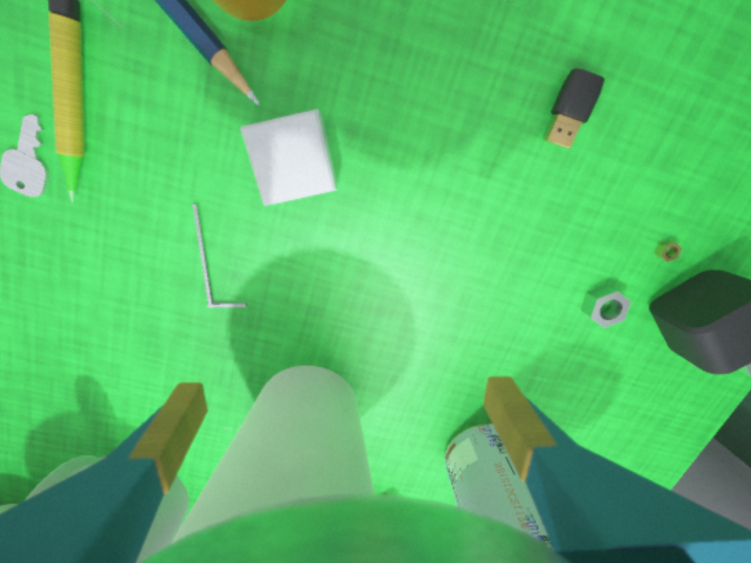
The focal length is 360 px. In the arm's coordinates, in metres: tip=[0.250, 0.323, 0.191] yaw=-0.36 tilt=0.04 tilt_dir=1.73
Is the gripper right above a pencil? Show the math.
Pencil: at (181, 13)
Spot straight below the gripper: (350, 277)
Offset right in the image ≈ -0.068 m
Offset up in the image ≈ 0.118 m
Image right, in the arm's axes = (cos(yaw), sin(yaw)) = (cos(-0.36), sin(-0.36)) = (0.936, -0.352)
Image up, in the arm's axes = (-sin(yaw), cos(yaw)) = (0.352, 0.936)
Move = offset right × image right + offset up × image up = -0.068 × (0.936, -0.352) + 0.118 × (0.352, 0.936) = (-0.022, 0.134) m
New position = tip + move = (0.250, 0.323) + (-0.022, 0.134) = (0.228, 0.457) m
Length of the move = √((-0.022)² + 0.134²) = 0.136 m
Lined up (within 0.02 m)? 0.136 ≥ 0.02, so no
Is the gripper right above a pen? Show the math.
Pen: at (66, 83)
Spot straight below the gripper: (350, 277)
Offset right in the image ≈ -0.120 m
Offset up in the image ≈ 0.092 m
Image right, in the arm's axes = (cos(yaw), sin(yaw)) = (cos(-0.36), sin(-0.36)) = (0.936, -0.352)
Image up, in the arm's axes = (-sin(yaw), cos(yaw)) = (0.352, 0.936)
Move = offset right × image right + offset up × image up = -0.120 × (0.936, -0.352) + 0.092 × (0.352, 0.936) = (-0.080, 0.128) m
New position = tip + move = (0.250, 0.323) + (-0.080, 0.128) = (0.170, 0.451) m
Length of the move = √((-0.080)² + 0.128²) = 0.151 m
Lined up (within 0.02 m)? 0.151 ≥ 0.02, so no
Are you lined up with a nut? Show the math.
Nut: at (613, 308)
Spot straight below the gripper: (350, 277)
Offset right in the image ≈ 0.147 m
Offset up in the image ≈ -0.017 m
Image right, in the arm's axes = (cos(yaw), sin(yaw)) = (cos(-0.36), sin(-0.36)) = (0.936, -0.352)
Image up, in the arm's axes = (-sin(yaw), cos(yaw)) = (0.352, 0.936)
Move = offset right × image right + offset up × image up = 0.147 × (0.936, -0.352) + (-0.017) × (0.352, 0.936) = (0.132, -0.068) m
New position = tip + move = (0.250, 0.323) + (0.132, -0.068) = (0.382, 0.255) m
Length of the move = √(0.132² + (-0.068)²) = 0.148 m
Lined up (within 0.02 m)? 0.148 ≥ 0.02, so no
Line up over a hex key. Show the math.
Hex key: at (206, 265)
Spot straight below the gripper: (350, 277)
Offset right in the image ≈ -0.076 m
Offset up in the image ≈ 0.008 m
Image right, in the arm's axes = (cos(yaw), sin(yaw)) = (cos(-0.36), sin(-0.36)) = (0.936, -0.352)
Image up, in the arm's axes = (-sin(yaw), cos(yaw)) = (0.352, 0.936)
Move = offset right × image right + offset up × image up = -0.076 × (0.936, -0.352) + 0.008 × (0.352, 0.936) = (-0.068, 0.034) m
New position = tip + move = (0.250, 0.323) + (-0.068, 0.034) = (0.182, 0.357) m
Length of the move = √((-0.068)² + 0.034²) = 0.076 m
Already lined up (within 0.02 m)? 0.076 ≥ 0.02, so no
